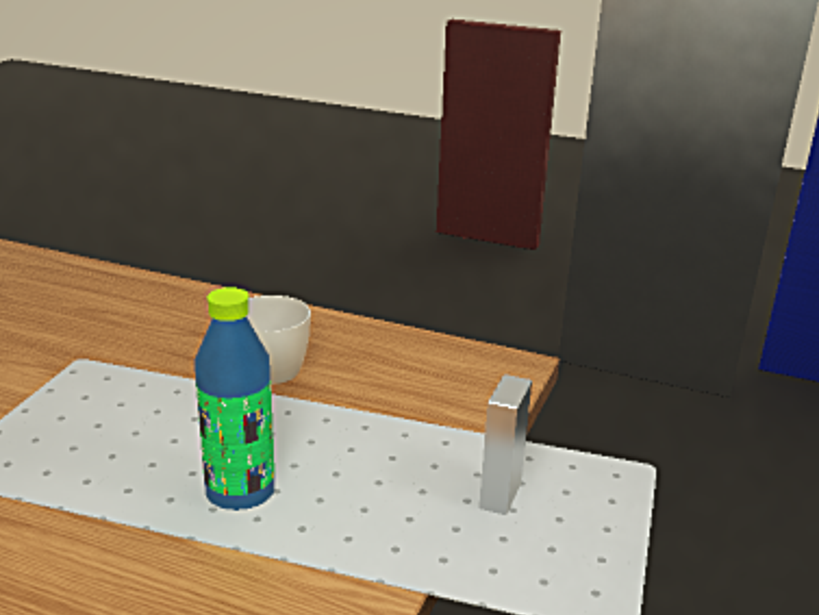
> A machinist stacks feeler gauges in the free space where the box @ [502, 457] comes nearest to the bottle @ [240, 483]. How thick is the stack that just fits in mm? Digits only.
170
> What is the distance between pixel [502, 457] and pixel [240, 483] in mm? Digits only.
210
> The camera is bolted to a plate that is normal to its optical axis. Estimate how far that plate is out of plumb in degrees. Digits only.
26
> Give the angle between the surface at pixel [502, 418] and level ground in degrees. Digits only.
90
